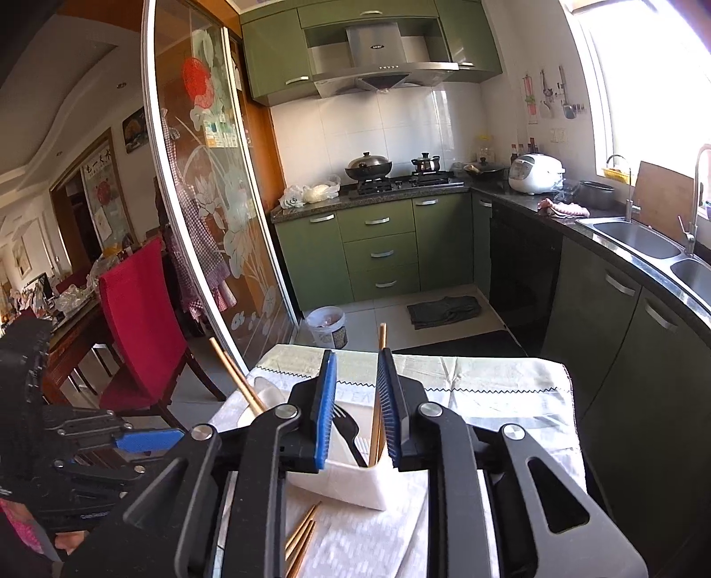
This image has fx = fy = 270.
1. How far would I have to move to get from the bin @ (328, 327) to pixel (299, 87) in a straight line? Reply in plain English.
About 5.2 ft, straight-line.
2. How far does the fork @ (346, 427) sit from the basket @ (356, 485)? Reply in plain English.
My estimate is 0.2 ft.
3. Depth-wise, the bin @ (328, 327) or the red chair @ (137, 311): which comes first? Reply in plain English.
That would be the red chair.
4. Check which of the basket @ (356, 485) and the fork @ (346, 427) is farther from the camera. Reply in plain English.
It's the fork.
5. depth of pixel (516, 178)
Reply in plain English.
Pixel (516, 178) sits about 3.9 ft away.
